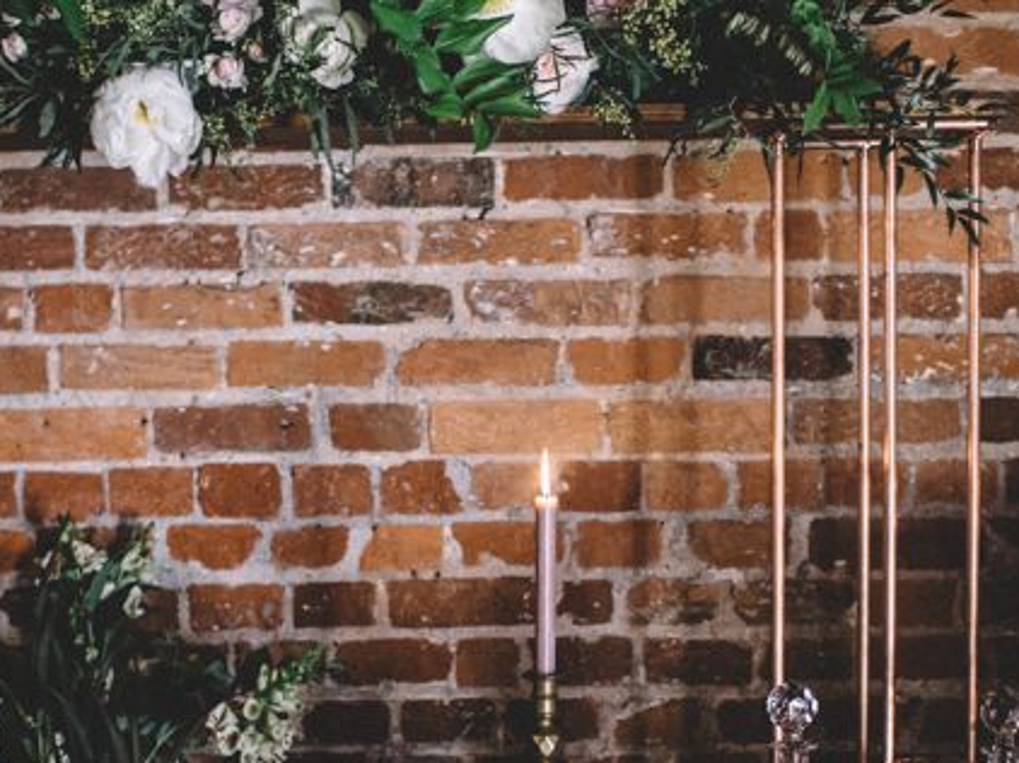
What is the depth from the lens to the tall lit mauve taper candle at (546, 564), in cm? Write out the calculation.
Opposite edges: (546, 451), (546, 677)
Actual span across the view ≈ 23.0 cm
Span in the image = 677 − 451 = 226 px
Focal length ≈ 1670 px
Depth = focal length × actual span ÷ span in the image = 1670 × 23.0 ÷ 226 = 170.0 cm
